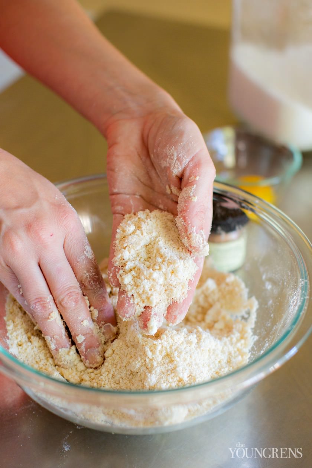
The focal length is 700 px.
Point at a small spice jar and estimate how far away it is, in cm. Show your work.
Location: (227, 234)
Edges: (226, 197), (228, 271)
Apparent span = √((228 − 226)² + (271 − 197)²) = 74 px
Actual span ≈ 7.2 cm
Depth = focal length × actual span / apparent span = 700 × 7.2 / 74 = 68.1 cm
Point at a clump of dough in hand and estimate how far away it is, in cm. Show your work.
Location: (153, 263)
Edges: (144, 210), (156, 331)
Apparent span = √((156 − 144)² + (331 − 210)²) = 122 px
Actual span ≈ 9.9 cm
Depth = focal length × actual span / apparent span = 700 × 9.9 / 122 = 56.8 cm
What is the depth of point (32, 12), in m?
0.71
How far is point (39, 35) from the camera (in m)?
0.71
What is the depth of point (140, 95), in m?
0.67
